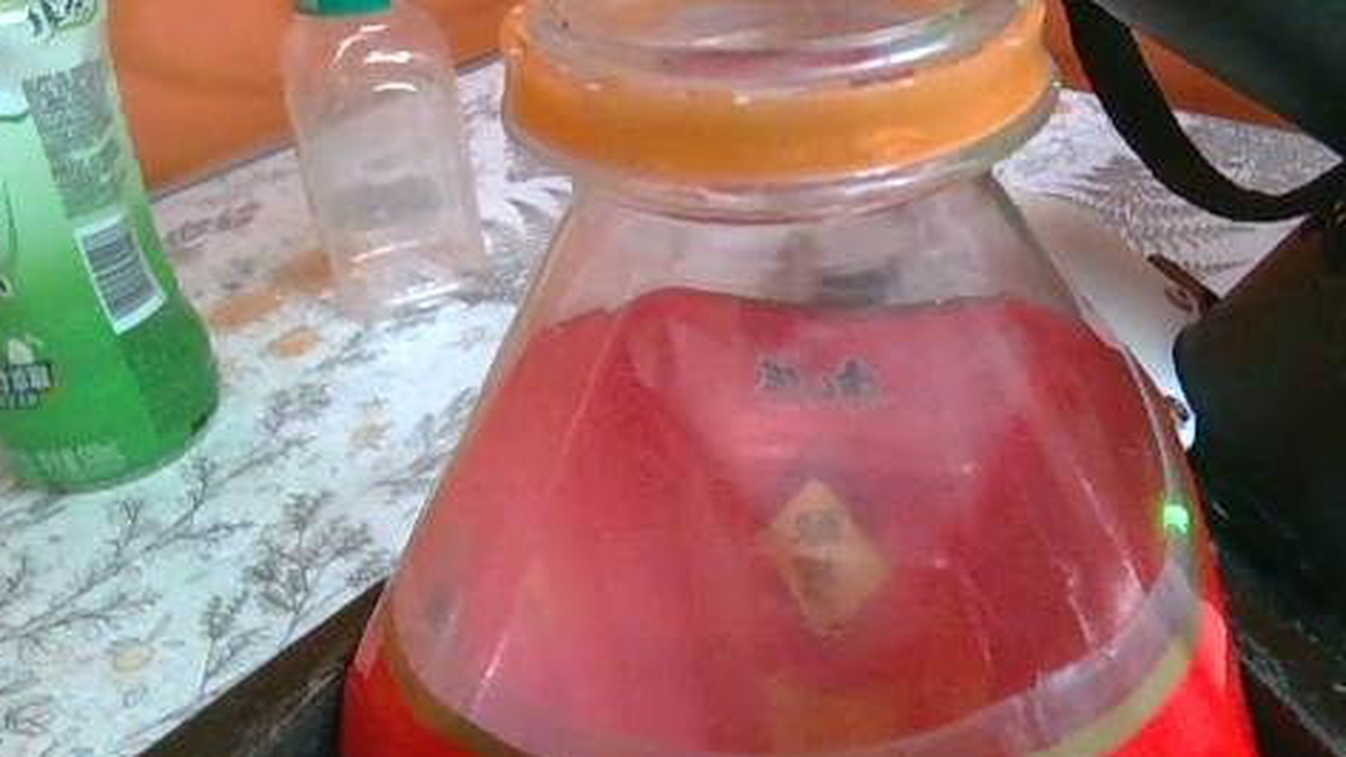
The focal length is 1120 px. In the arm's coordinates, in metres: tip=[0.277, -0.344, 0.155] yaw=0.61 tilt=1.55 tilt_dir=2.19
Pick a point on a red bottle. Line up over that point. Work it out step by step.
Red bottle: pixel (798, 613)
Going straight down, the gripper lands at: (798, 630)
Offset right in the picture ≈ 0.000 m
Offset up in the picture ≈ -0.024 m
Picture right, in the arm's axes = (cos(yaw), sin(yaw)) = (cos(0.61), sin(0.61)) = (0.820, 0.573)
Picture up, in the arm's axes = (-sin(yaw), cos(yaw)) = (-0.573, 0.820)
Move = offset right * picture right + offset up * picture up = 0.000 * (0.820, 0.573) + (-0.024) * (-0.573, 0.820) = (0.014, -0.020) m
Goal = tip + move = (0.277, -0.344) + (0.014, -0.020) = (0.291, -0.364) m
Length of the move = sqrt(0.014^2 + (-0.020)^2) = 0.024 m
Lined up before moving (within 0.02 m)? 0.024 >= 0.02, so no
